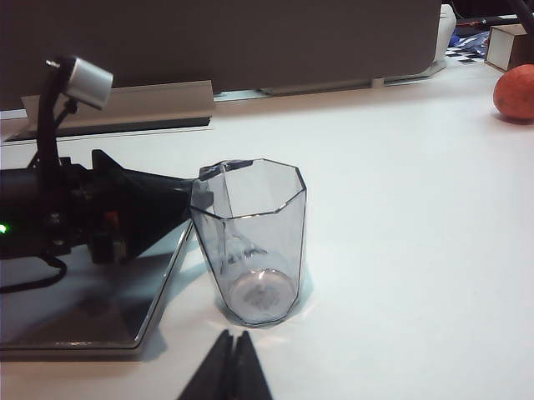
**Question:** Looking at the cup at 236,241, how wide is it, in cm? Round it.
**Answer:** 7 cm

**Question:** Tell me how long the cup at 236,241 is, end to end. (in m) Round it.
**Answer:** 0.12 m

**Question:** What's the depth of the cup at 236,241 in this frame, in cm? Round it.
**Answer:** 24 cm

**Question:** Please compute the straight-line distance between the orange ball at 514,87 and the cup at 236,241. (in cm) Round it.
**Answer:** 49 cm

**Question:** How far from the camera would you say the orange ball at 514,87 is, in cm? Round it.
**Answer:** 52 cm

